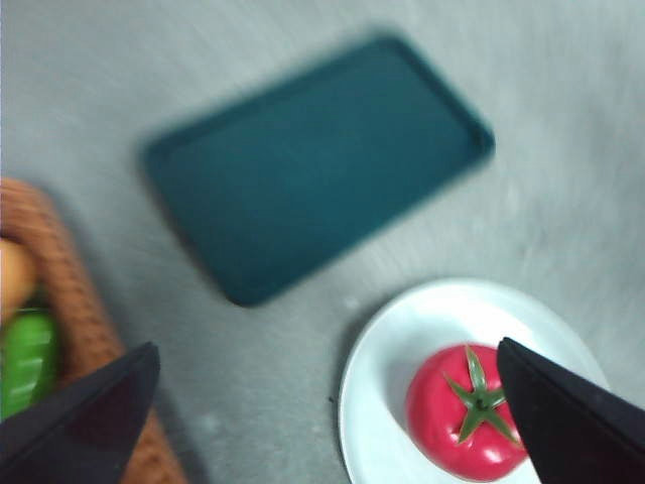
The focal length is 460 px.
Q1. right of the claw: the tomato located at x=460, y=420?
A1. yes

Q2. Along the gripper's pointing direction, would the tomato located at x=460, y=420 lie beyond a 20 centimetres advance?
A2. no

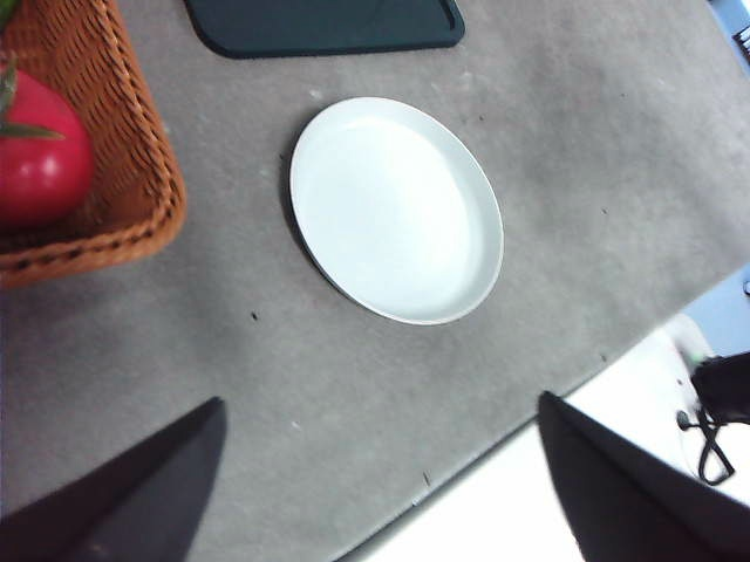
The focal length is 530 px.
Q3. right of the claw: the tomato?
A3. no

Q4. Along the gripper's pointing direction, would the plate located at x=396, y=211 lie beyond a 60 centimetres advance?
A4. no

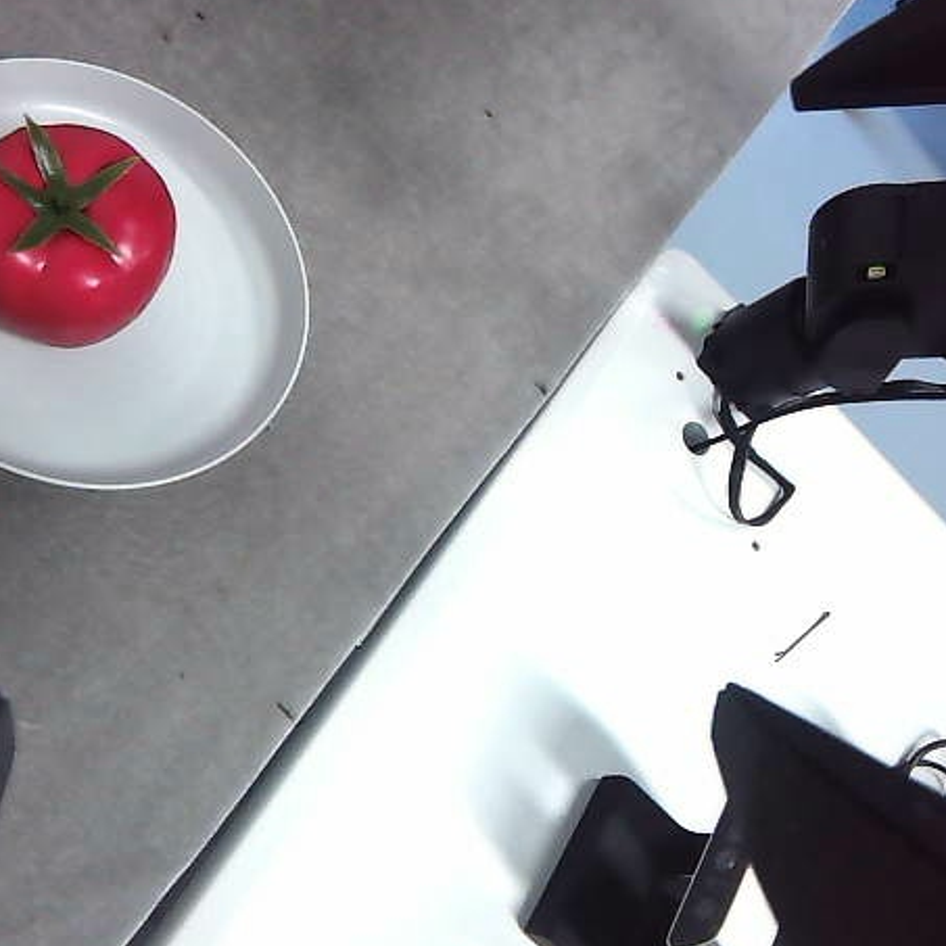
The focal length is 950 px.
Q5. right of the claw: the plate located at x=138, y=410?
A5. no

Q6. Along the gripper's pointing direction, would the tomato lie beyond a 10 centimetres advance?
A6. yes

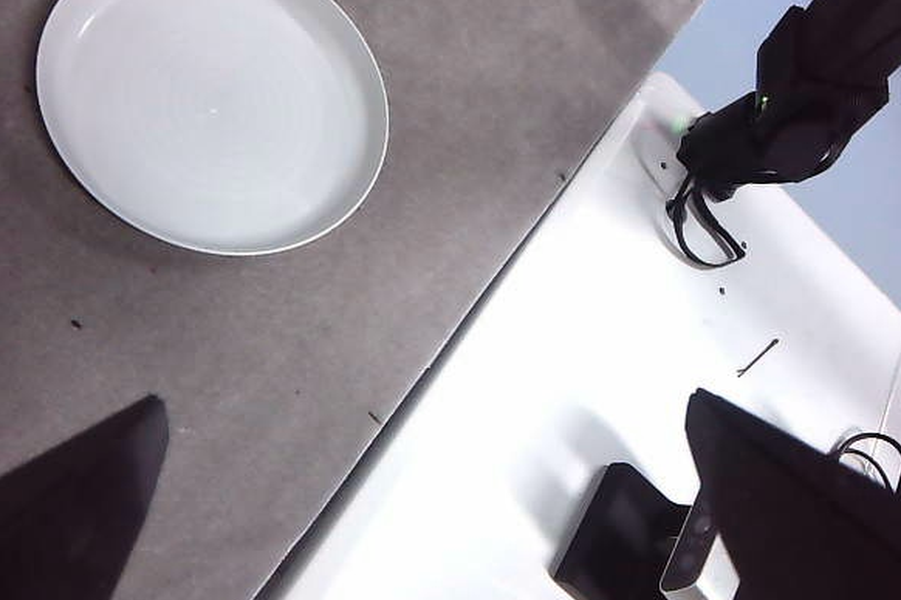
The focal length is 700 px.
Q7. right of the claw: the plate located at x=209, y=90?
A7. no

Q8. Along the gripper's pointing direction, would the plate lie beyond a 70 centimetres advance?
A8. no

